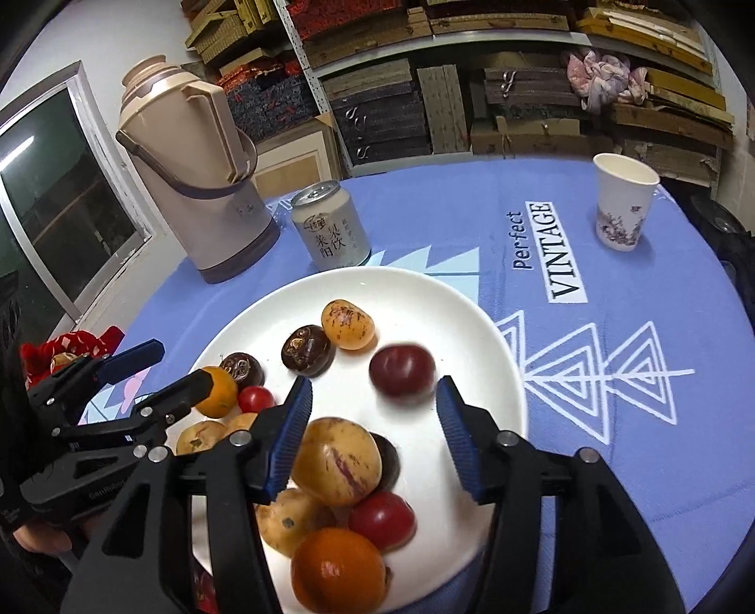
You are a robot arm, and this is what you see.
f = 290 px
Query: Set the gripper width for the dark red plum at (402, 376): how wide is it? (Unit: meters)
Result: 0.038 m
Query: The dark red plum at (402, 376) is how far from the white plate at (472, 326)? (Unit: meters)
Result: 0.058 m
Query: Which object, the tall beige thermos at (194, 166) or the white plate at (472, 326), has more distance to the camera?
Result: the tall beige thermos
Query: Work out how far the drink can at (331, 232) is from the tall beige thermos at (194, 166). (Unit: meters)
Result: 0.225 m
